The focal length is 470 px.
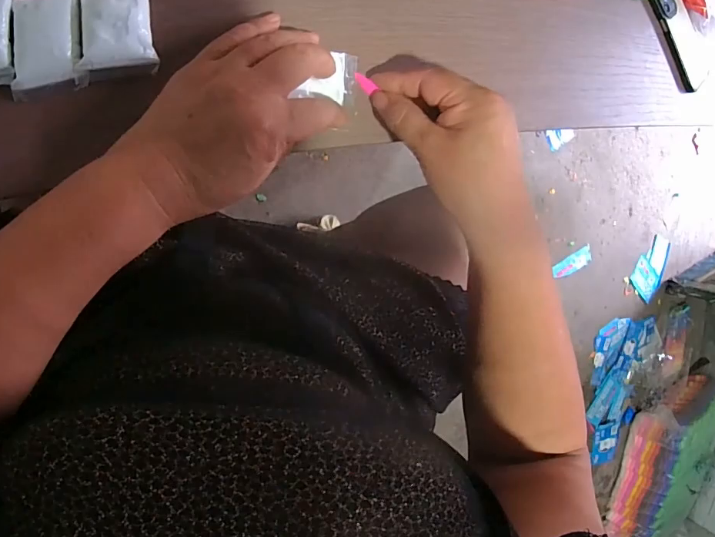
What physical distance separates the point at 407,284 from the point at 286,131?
0.27 meters

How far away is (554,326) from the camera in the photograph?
30.5 centimetres

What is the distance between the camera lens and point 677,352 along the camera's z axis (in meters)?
1.43

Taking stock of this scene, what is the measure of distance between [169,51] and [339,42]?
0.12 m

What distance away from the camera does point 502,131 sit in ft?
0.89

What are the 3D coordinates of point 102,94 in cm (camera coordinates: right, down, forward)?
(-15.9, -10.9, 25.3)

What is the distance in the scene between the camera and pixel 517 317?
29.9cm

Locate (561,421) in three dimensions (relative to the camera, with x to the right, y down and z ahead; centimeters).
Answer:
(15.0, 11.2, 30.9)

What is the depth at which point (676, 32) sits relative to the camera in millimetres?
437

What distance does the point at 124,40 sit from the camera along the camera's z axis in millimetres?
234

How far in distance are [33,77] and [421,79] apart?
0.819 feet

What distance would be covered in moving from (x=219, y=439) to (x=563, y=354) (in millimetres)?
235

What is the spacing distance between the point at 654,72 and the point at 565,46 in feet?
0.54

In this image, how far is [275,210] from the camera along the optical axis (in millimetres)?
959

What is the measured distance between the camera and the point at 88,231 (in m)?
0.22

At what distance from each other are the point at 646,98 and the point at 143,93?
506 millimetres

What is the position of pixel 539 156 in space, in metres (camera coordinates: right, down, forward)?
(0.493, -0.290, 1.183)

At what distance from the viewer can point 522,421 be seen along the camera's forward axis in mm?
310
